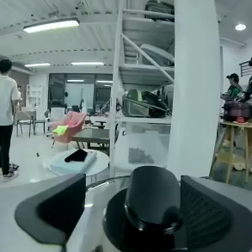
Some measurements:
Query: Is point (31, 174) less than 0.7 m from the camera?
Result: nope
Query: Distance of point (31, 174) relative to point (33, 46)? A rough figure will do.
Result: Taking depth into account, point (33, 46) and point (31, 174) are 4.1 m apart.
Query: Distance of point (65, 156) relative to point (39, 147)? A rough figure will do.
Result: The segment joining point (39, 147) and point (65, 156) has a length of 2.5 m.
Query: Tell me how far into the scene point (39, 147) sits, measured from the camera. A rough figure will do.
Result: The z-distance from the camera to point (39, 147) is 2.9 m.
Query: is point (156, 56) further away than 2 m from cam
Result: nope
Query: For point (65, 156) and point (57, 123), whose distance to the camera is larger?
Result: Of point (65, 156) and point (57, 123), the more remote from the camera is point (57, 123).
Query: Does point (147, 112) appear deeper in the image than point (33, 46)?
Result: nope
